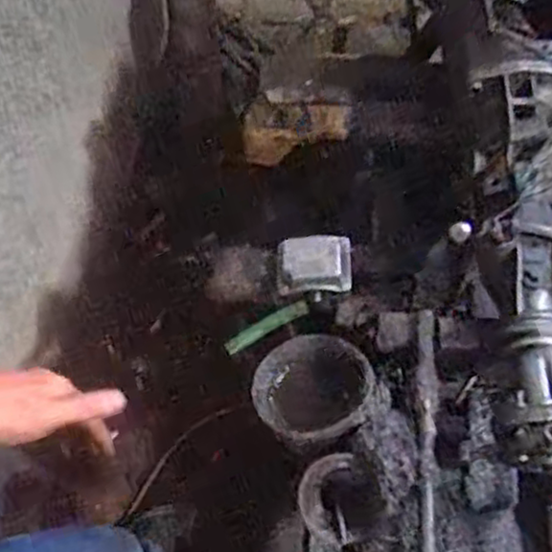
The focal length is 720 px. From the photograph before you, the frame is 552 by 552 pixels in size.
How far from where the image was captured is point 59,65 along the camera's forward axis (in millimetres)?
1310

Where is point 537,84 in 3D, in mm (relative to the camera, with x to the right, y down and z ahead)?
(283, -207, 791)

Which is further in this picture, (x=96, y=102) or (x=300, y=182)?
(x=300, y=182)

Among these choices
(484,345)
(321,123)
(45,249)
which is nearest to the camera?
(484,345)

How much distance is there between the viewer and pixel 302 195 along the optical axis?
5.548 feet

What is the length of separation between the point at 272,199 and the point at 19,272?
658 mm

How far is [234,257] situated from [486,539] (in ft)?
2.359

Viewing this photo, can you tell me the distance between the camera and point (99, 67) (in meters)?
1.480

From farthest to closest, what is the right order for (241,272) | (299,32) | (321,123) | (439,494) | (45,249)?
(299,32) > (321,123) > (241,272) > (45,249) > (439,494)

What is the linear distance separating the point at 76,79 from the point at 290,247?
72.8 cm

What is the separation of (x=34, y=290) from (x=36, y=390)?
0.843 meters

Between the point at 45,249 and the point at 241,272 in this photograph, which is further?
the point at 241,272

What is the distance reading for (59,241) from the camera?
1.401 metres

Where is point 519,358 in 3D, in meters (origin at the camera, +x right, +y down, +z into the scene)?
(0.234, 0.080, 0.684)

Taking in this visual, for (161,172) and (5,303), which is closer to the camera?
(5,303)

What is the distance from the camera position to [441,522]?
1.181 m

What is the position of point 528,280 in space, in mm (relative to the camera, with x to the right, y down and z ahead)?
(247, 4, 702)

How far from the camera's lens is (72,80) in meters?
1.362

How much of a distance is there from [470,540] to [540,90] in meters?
0.741

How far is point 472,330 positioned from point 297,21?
4.779ft

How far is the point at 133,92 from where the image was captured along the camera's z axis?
5.323 feet

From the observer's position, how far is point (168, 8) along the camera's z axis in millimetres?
1795

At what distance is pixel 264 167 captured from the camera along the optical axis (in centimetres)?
169.5
